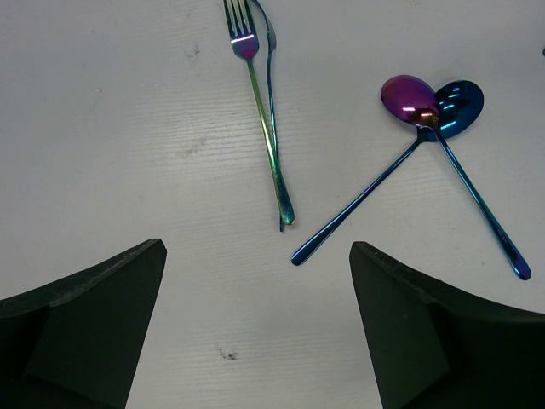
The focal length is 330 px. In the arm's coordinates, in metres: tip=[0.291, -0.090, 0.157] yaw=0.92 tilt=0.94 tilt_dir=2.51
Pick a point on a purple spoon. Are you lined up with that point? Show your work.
Purple spoon: pixel (407, 97)
Where the gripper would land, going straight down: (267, 237)
Gap right in the image: about 0.116 m
Gap up in the image: about 0.116 m
Image right, in the arm's axes = (cos(yaw), sin(yaw)) = (cos(0.92), sin(0.92)) = (0.606, 0.796)
Image up, in the arm's axes = (-sin(yaw), cos(yaw)) = (-0.796, 0.606)
Move = gap right * image right + gap up * image up = 0.116 * (0.606, 0.796) + 0.116 * (-0.796, 0.606) = (-0.022, 0.163) m
New position = tip + move = (0.291, -0.090) + (-0.022, 0.163) = (0.269, 0.073) m
Length of the move = sqrt((-0.022)^2 + 0.163^2) = 0.164 m
Lined up (within 0.02 m)? 0.164 >= 0.02, so no
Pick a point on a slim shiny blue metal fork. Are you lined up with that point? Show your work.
Slim shiny blue metal fork: pixel (244, 42)
Where the gripper would land, going straight down: (267, 237)
Gap right in the image: about -0.020 m
Gap up in the image: about 0.170 m
Image right, in the arm's axes = (cos(yaw), sin(yaw)) = (cos(0.92), sin(0.92)) = (0.606, 0.796)
Image up, in the arm's axes = (-sin(yaw), cos(yaw)) = (-0.796, 0.606)
Move = gap right * image right + gap up * image up = -0.020 * (0.606, 0.796) + 0.170 * (-0.796, 0.606) = (-0.147, 0.087) m
New position = tip + move = (0.291, -0.090) + (-0.147, 0.087) = (0.144, -0.003) m
Length of the move = sqrt((-0.147)^2 + 0.087^2) = 0.171 m
Lined up (within 0.02 m)? 0.171 >= 0.02, so no
